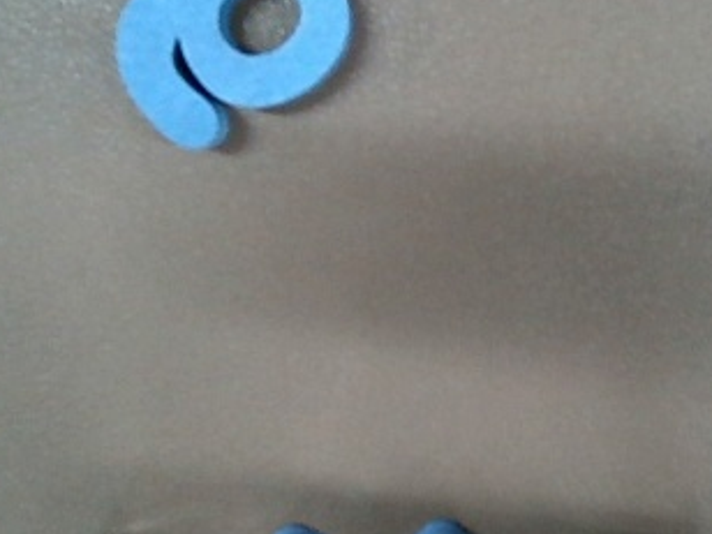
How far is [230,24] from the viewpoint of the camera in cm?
13.0

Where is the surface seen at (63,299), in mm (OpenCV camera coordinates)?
(-44, 5, 142)

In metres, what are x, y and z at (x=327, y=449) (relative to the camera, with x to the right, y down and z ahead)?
(-0.004, 0.029, 0.143)

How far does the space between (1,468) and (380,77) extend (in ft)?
0.281

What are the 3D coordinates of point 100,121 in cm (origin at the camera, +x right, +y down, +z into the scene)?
(-3.7, -2.2, 13.6)

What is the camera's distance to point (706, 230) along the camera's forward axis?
13.1 centimetres

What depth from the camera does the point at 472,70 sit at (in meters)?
0.130

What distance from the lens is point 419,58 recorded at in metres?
0.130

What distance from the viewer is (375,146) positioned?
0.133 m

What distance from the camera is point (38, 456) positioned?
148 mm

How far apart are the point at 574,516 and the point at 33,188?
0.098m

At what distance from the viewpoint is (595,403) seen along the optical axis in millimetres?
138

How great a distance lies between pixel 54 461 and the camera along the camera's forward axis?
14.8 centimetres

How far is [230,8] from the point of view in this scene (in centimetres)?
12.7

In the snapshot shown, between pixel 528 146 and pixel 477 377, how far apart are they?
36mm

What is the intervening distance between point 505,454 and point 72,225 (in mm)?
75

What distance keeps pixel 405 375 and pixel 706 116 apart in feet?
0.197

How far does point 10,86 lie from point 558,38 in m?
0.080
